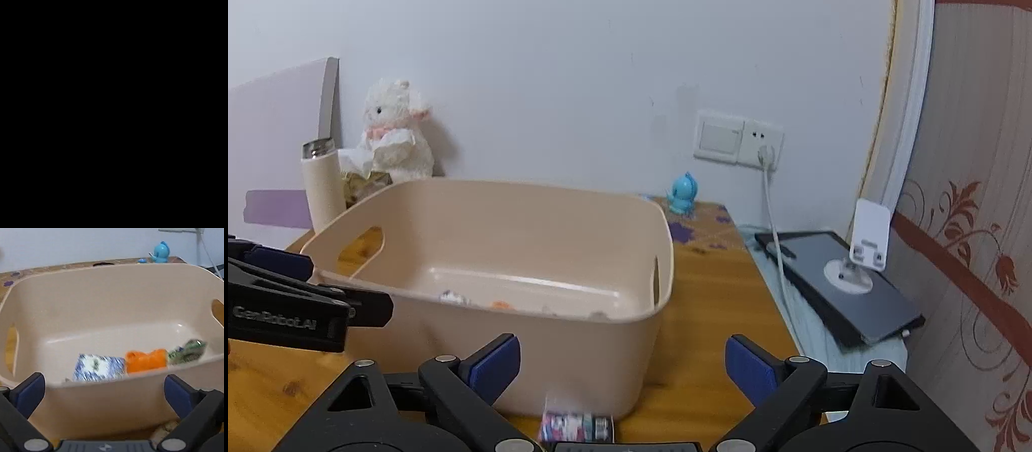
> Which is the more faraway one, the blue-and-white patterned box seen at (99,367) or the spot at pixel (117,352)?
It's the spot at pixel (117,352).
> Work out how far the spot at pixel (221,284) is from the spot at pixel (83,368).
My estimate is 22.8 cm.
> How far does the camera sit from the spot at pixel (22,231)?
Somewhere near 53.9 cm.
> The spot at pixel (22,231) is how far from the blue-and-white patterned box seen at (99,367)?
Around 45.4 cm.
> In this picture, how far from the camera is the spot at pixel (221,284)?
I'd estimate 30.7 cm.
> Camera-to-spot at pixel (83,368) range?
The depth is 30.2 cm.
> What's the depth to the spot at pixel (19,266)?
Around 60.1 cm.
